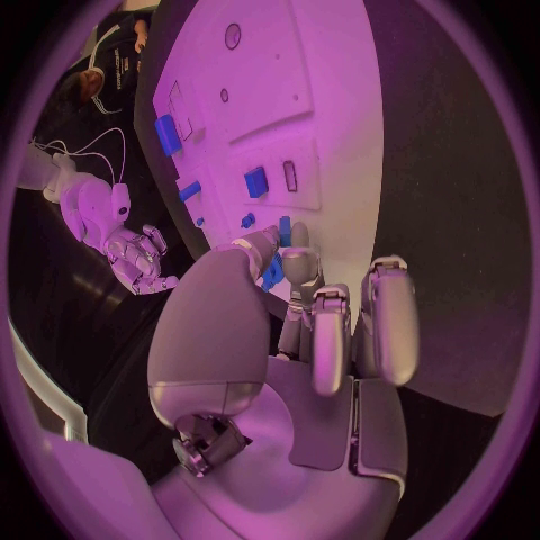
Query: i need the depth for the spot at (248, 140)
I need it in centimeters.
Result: 14.2
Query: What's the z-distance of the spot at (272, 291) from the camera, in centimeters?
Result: 31.0
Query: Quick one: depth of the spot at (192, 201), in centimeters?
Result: 28.8
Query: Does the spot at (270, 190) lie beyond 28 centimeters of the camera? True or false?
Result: false
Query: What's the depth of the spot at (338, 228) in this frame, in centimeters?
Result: 13.7
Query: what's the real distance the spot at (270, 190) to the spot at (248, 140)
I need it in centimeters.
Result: 5.3
